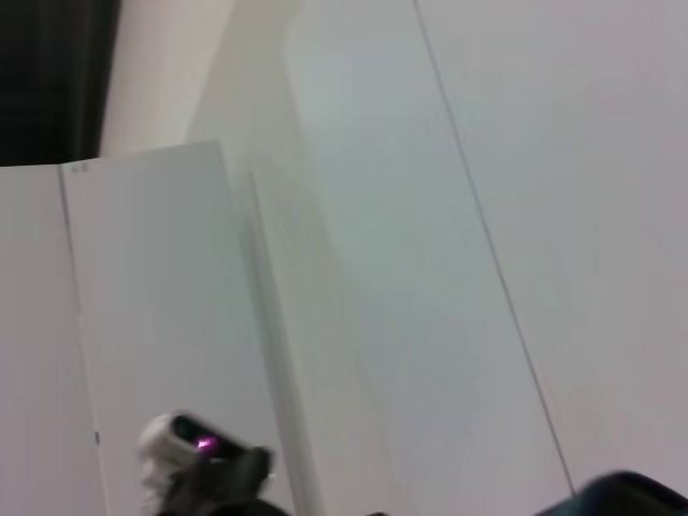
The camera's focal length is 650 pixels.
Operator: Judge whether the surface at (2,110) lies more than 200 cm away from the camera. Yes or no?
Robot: Yes
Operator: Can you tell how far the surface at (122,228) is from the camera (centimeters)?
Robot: 141.1 cm
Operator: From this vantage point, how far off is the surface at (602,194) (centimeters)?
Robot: 57.4 cm
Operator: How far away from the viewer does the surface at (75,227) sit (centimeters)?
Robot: 139.6 cm
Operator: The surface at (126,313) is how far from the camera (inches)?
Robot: 53.9 in
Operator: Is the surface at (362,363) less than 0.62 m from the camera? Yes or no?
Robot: No
